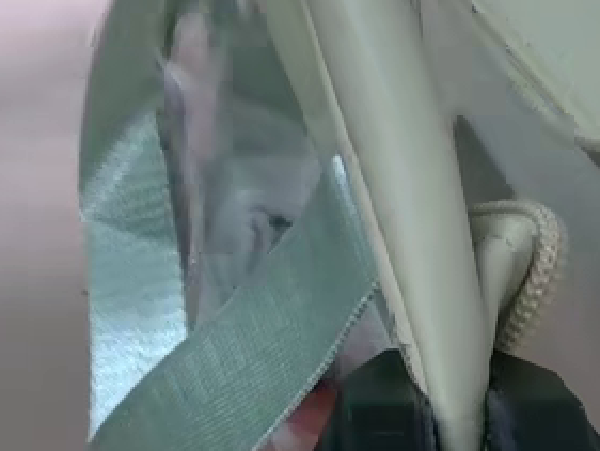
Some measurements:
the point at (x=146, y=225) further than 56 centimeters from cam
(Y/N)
N
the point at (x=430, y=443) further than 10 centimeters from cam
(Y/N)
N
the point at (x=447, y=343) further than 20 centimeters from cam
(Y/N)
N
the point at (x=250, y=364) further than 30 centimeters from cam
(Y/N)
N
